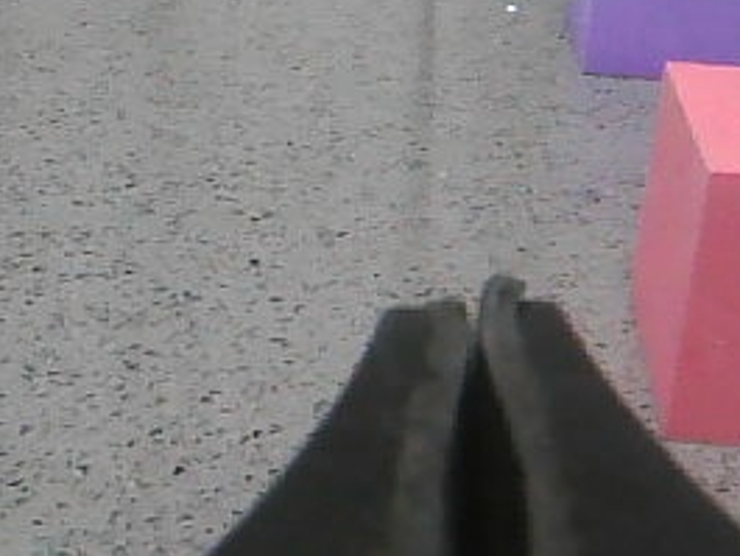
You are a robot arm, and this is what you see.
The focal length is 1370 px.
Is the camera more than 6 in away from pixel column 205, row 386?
yes
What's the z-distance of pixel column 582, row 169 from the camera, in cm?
39.3 cm
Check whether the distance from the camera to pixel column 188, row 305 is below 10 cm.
no
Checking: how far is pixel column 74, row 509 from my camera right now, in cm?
25.6 cm
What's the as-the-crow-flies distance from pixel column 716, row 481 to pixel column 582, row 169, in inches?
5.6 in
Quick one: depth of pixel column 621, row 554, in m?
0.080 m
